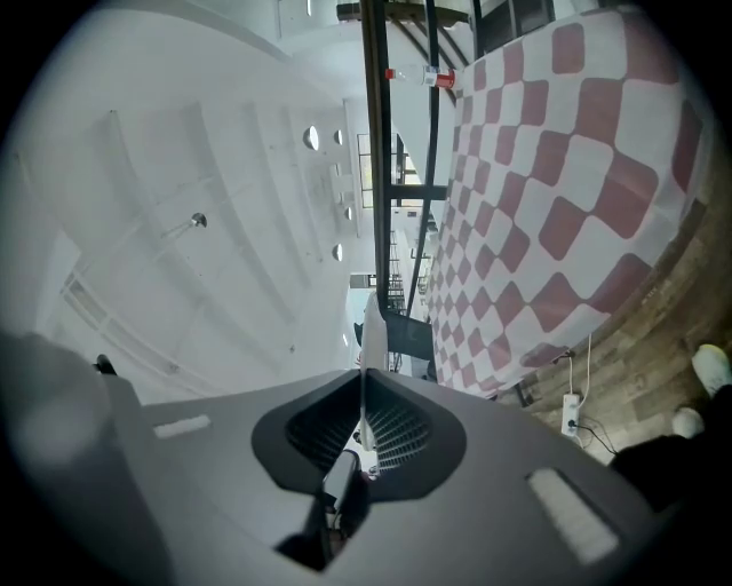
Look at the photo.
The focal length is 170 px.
1. Find the depth of point 522,238.
27.5 cm
2. Which has more distance from the camera: point 466,141 or point 515,303?
point 466,141
3. distance from camera to point 453,380?
59.2 cm
4. What's the length of the vector from point 522,238 to point 464,318?
33.7 cm
5. Has point 464,318 got more than 30 cm of space between it and the camera?
yes
6. What is the distance between point 466,141 and point 515,303, measured point to point?
51.6 cm
7. Compute the depth of point 437,185 in camera coordinates.
70.2 cm
8. What distance separates point 467,323 from the camera?
52.2 cm
